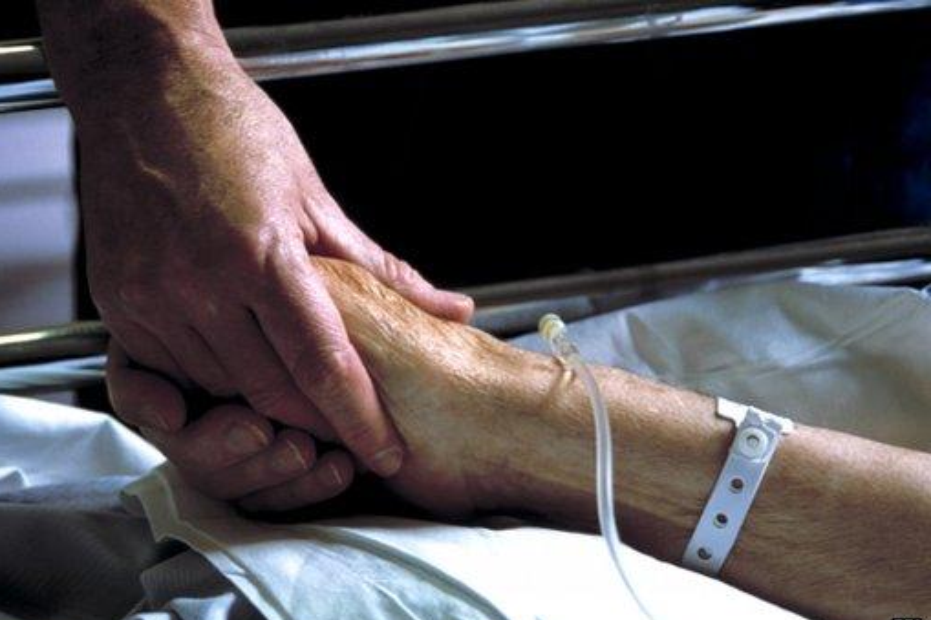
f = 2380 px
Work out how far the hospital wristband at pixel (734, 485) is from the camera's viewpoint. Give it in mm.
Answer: From where the picture was taken, the hospital wristband at pixel (734, 485) is about 883 mm away.
